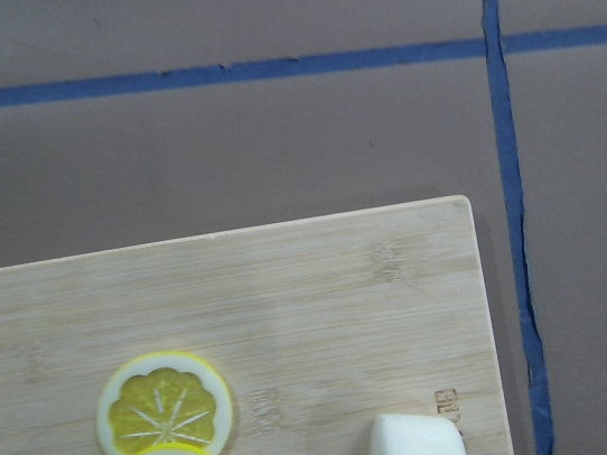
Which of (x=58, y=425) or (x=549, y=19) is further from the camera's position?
(x=549, y=19)

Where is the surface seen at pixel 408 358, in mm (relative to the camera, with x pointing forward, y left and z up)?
(236, -47, -59)

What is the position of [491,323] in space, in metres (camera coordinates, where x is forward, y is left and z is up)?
(0.238, -0.085, -0.044)

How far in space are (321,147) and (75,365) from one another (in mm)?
153

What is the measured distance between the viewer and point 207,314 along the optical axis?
0.774 ft

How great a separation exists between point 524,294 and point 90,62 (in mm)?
242

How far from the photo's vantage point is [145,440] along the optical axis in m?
0.229

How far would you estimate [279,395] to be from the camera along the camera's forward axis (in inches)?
9.20

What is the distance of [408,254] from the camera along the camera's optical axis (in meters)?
0.239

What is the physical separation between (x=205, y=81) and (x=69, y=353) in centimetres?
14.4

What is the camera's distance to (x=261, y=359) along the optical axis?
0.770 feet

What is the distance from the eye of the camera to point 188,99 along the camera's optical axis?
0.257m

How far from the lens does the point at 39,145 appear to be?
25.4 centimetres

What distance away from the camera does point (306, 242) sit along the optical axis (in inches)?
9.41

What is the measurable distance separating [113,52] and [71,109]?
35 mm

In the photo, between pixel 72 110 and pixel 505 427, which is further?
pixel 72 110

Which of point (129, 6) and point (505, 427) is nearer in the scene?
point (505, 427)

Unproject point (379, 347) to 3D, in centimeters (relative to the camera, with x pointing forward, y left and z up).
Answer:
(23.6, -3.4, -5.4)

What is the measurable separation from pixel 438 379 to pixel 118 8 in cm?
23.7

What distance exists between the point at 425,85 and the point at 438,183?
0.049 metres

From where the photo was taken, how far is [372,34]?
0.262 metres
